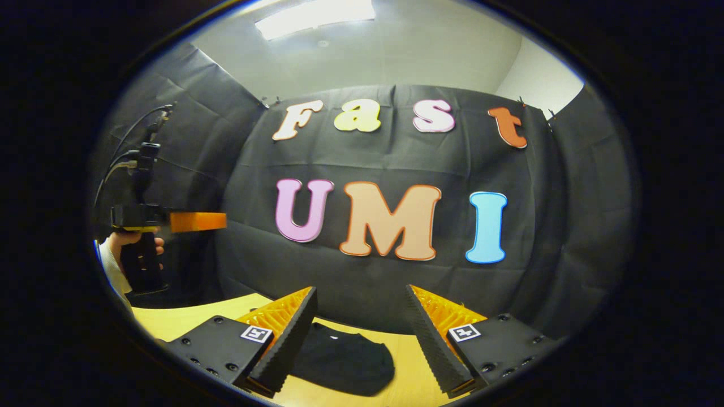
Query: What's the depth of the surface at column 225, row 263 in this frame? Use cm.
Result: The depth is 78.7 centimetres.
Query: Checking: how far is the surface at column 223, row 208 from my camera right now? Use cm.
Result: It's roughly 91.2 centimetres from the lens.
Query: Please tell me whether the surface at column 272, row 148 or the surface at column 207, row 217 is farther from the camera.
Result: The surface at column 272, row 148 sits farther back.
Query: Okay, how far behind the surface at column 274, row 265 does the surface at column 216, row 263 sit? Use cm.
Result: It's 11.8 centimetres farther away.
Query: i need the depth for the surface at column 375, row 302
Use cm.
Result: Around 57.8 centimetres.
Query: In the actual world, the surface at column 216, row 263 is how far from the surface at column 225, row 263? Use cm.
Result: Somewhere around 11.4 centimetres.
